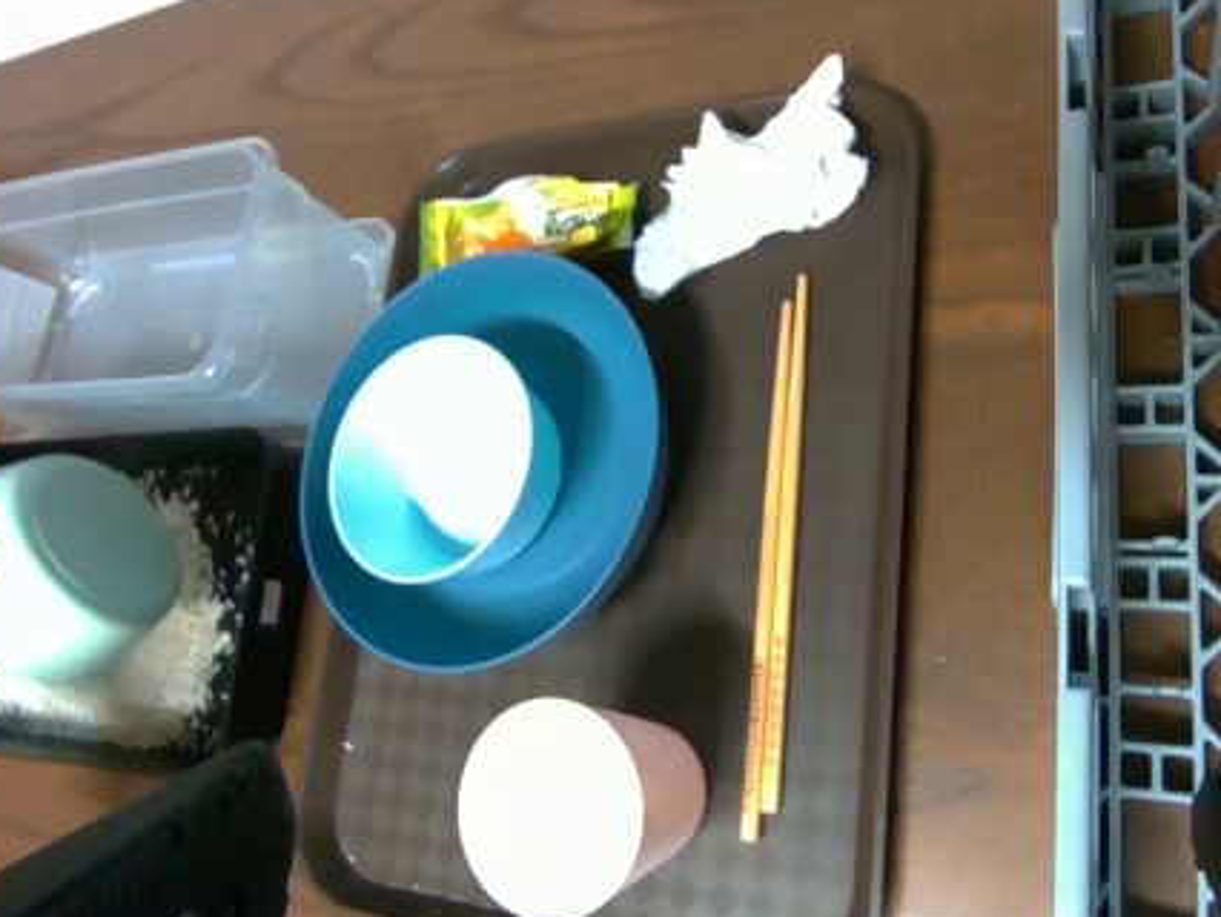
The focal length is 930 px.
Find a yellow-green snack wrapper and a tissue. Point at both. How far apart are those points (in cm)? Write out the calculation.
Yellow-green snack wrapper: at (546, 213), depth ~ 49.4 cm
Tissue: at (755, 184), depth ~ 43.7 cm
Gap across the image ~ 11.0 cm
Depth gap = 49.4 - 43.7 = 5.7 cm
Straight-line distance = sqrt(gap across the image**2 + depth gap**2) = sqrt(11.0**2 + 5.7**2) = 12.4 cm
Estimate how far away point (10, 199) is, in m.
0.562
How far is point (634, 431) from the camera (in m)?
0.443
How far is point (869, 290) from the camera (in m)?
0.425
